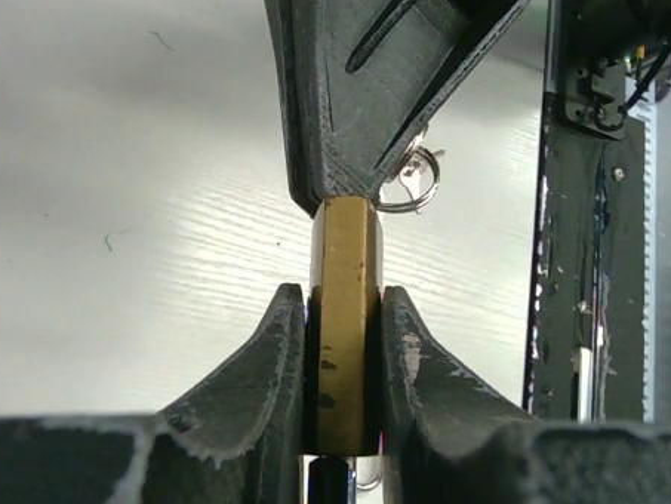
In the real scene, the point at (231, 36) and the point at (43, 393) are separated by 25.0 centimeters, point to point.
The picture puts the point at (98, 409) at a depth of 36.4 centimeters.
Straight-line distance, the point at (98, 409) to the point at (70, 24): 23.0 centimeters.
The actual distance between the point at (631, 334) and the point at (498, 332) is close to 13.4 centimeters.
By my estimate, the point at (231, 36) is 42.8 centimeters from the camera.
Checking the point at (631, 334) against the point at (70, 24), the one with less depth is the point at (70, 24).
